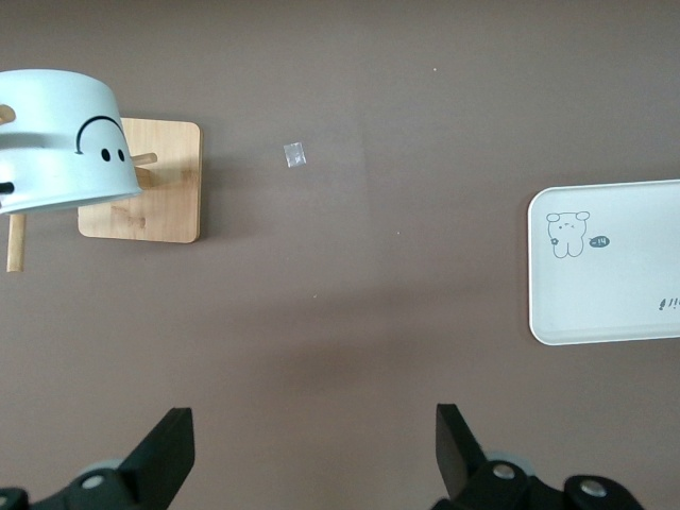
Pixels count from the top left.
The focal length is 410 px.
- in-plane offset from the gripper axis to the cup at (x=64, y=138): left by 18 cm and up by 13 cm
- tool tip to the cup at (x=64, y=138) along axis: 12 cm
